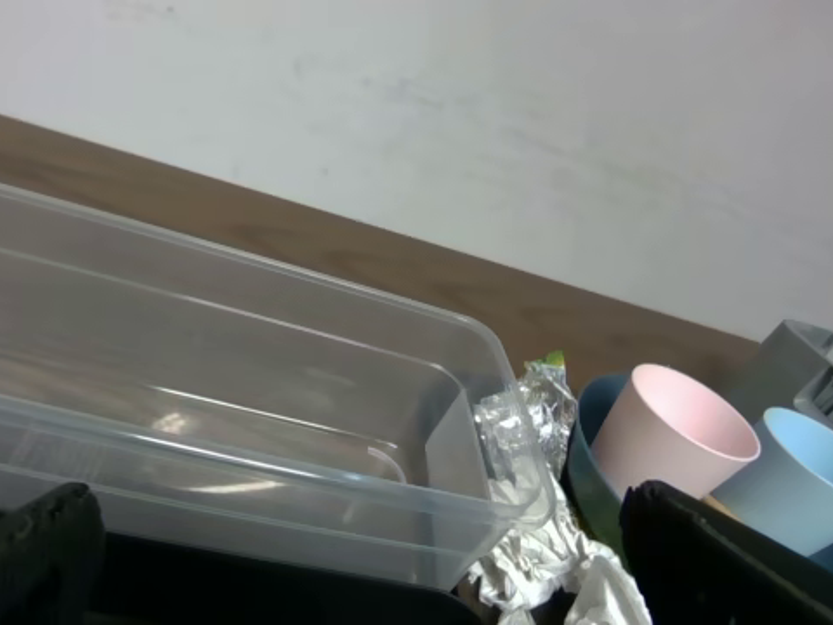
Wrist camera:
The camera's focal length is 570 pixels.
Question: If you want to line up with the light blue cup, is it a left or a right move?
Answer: Right

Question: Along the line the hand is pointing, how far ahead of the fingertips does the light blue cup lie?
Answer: 16.6 cm

